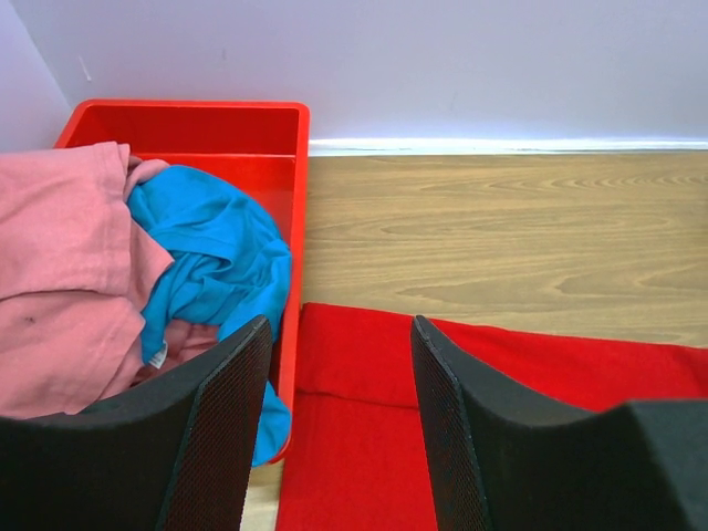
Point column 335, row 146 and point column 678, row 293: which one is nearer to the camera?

Point column 678, row 293, it seems.

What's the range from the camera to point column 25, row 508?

Looks like 4.5cm.

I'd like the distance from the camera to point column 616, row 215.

The camera is 58.3cm from point column 616, row 215.

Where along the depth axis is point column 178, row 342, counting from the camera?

Depth: 40.1cm.

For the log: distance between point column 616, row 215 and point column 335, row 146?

They're about 40.3cm apart.

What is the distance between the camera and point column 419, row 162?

Approximately 62.6cm.

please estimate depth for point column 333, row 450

Point column 333, row 450 sits about 39.4cm away.

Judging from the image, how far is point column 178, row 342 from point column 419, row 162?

40.8cm or so.

